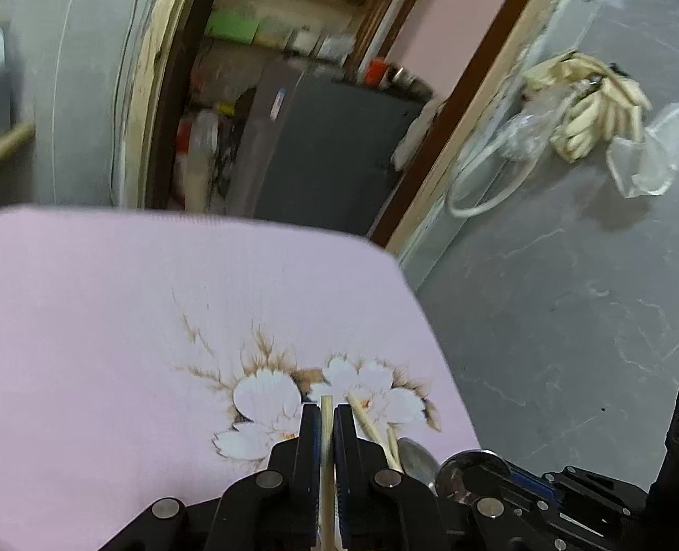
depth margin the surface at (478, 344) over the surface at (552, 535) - 0.689 m
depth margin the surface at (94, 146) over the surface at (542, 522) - 0.383 m
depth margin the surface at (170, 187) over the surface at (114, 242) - 1.179 m
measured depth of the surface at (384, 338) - 0.314 m
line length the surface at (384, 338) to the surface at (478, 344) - 0.572 m
